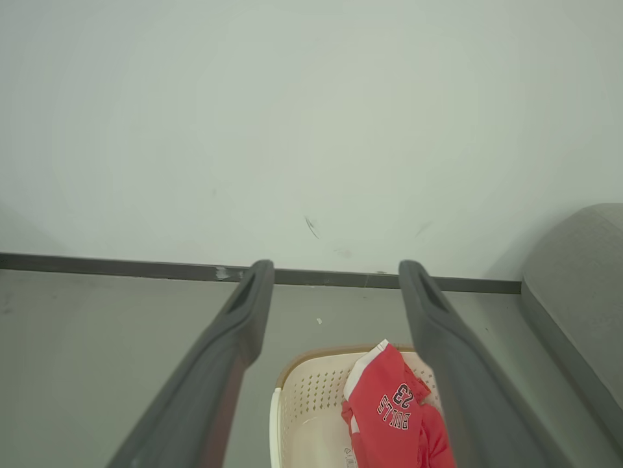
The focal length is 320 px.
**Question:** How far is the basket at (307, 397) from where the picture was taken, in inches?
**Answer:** 19.6 in

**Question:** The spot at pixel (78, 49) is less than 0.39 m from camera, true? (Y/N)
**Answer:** N

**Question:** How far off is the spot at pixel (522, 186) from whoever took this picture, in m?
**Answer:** 0.629 m

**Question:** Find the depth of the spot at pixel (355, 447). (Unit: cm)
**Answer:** 41.2 cm

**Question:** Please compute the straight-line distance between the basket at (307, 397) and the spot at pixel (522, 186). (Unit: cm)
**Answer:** 58.2 cm

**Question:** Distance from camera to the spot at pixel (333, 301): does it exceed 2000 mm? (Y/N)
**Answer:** N

